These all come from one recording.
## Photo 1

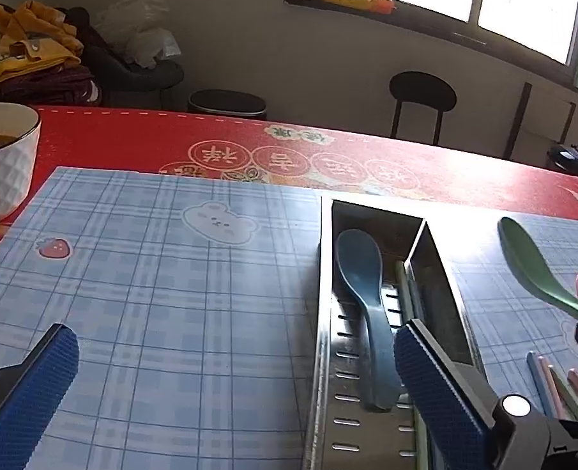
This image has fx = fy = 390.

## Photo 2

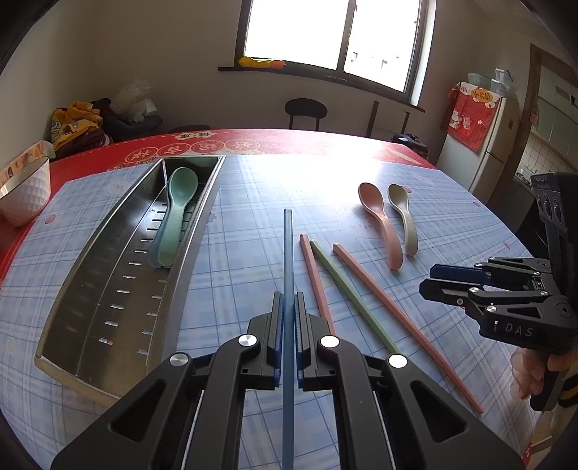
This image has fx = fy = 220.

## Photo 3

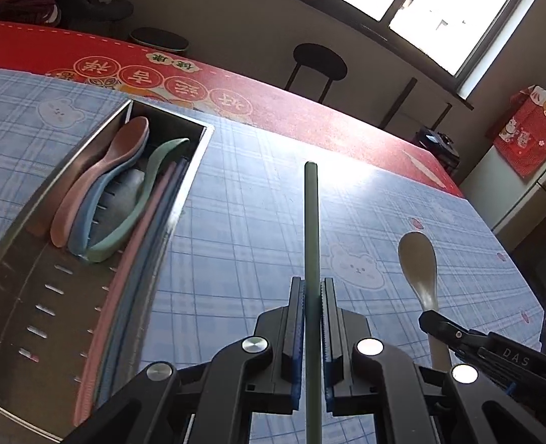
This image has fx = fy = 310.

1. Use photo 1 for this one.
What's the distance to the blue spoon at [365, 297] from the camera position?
0.264 metres
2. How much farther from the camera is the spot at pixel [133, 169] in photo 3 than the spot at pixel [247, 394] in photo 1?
0.059 metres
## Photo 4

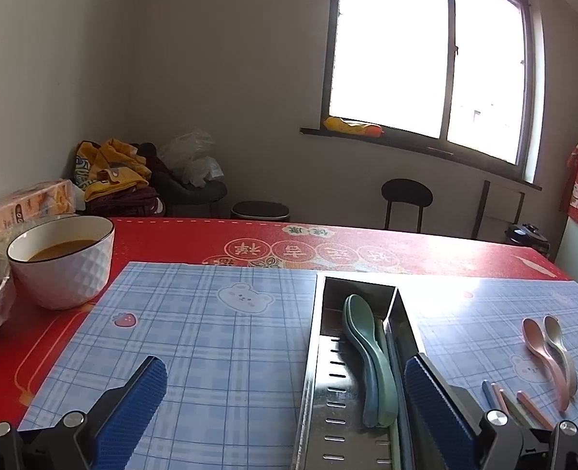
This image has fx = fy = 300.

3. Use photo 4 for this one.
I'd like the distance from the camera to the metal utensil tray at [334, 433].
0.173 metres
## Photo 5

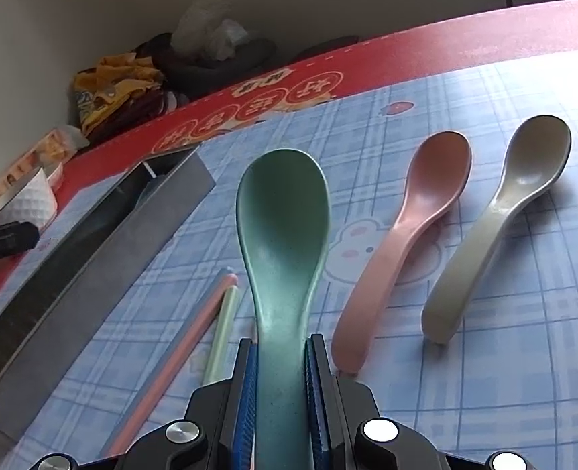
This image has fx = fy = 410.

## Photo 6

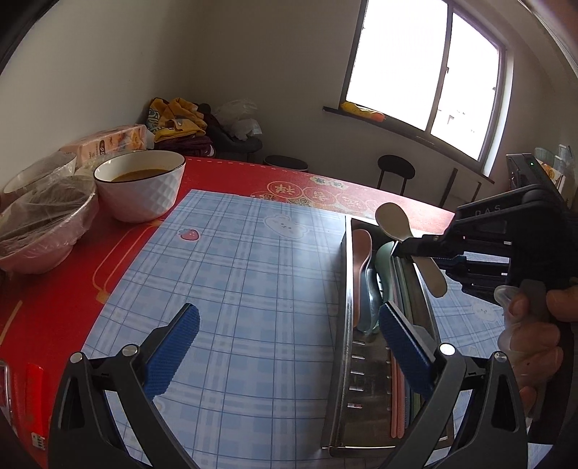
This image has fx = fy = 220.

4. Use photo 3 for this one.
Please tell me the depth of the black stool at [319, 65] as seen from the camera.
1.170 metres
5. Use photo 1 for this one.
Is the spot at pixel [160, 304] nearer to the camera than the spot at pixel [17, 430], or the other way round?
the spot at pixel [17, 430]
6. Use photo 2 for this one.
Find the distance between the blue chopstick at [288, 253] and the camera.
0.152 metres
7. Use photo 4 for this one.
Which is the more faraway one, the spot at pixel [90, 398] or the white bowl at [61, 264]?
the white bowl at [61, 264]
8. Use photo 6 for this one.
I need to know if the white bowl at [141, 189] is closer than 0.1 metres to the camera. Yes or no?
no
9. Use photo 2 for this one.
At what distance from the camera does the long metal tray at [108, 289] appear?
0.142 metres
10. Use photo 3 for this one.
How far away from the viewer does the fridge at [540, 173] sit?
1.266 metres
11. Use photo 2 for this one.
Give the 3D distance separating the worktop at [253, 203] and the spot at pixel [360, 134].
1.449 metres
